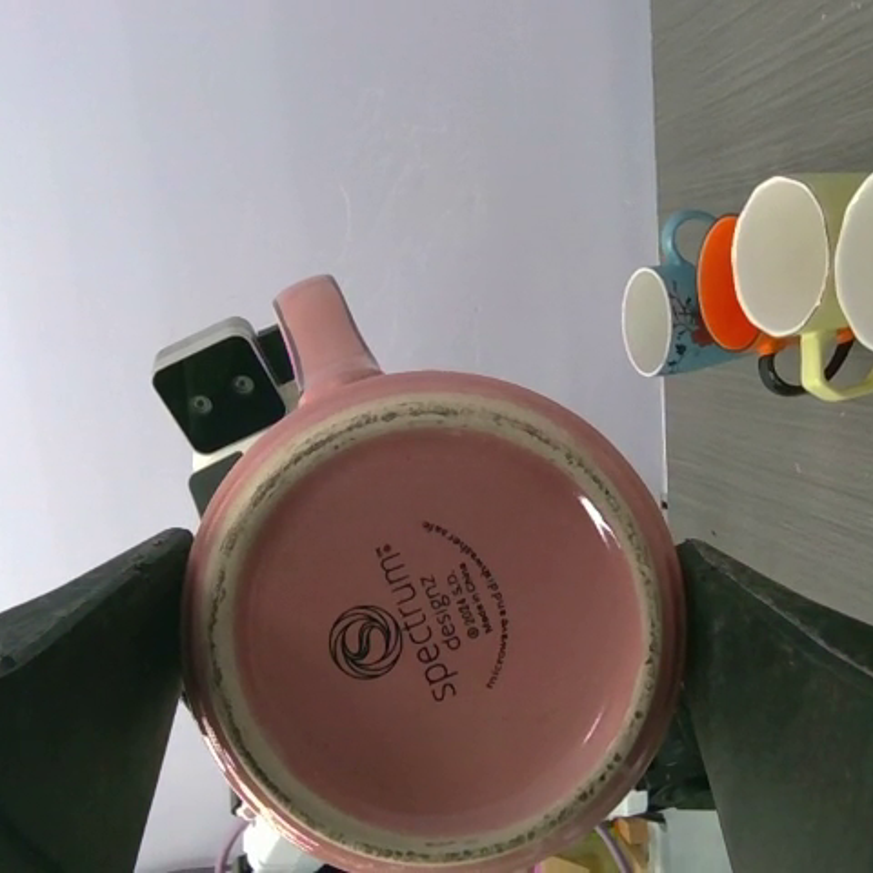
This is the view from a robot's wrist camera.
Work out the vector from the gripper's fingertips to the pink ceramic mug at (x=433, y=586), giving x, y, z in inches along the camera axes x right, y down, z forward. 0.0, 0.1, -1.1
